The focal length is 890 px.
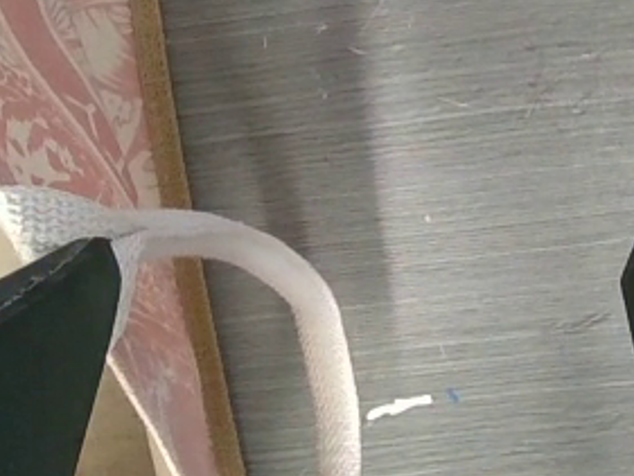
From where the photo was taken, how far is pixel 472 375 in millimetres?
417

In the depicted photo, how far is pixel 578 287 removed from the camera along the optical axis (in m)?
0.400

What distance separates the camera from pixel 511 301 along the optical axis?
15.93 inches

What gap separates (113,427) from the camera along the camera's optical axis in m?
0.437

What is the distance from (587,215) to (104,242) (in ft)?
0.937

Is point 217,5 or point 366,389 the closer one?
point 217,5

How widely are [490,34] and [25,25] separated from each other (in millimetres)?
199

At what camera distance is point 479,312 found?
1.337 ft

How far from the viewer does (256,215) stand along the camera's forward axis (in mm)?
405

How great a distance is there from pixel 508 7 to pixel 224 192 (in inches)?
5.90

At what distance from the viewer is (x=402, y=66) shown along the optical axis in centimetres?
37.9

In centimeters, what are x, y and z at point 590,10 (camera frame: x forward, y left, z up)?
(36.4, -11.7, 9.7)

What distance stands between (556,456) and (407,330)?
0.312 ft

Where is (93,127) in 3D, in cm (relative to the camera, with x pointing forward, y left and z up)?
(26.6, 6.6, 3.3)

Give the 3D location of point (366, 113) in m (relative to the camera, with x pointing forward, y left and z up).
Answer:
(0.387, -0.022, 0.055)

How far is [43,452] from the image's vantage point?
4.98 inches

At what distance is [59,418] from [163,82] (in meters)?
0.274

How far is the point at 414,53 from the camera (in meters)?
0.377

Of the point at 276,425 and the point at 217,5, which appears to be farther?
the point at 276,425

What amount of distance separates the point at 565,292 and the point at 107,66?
224 millimetres
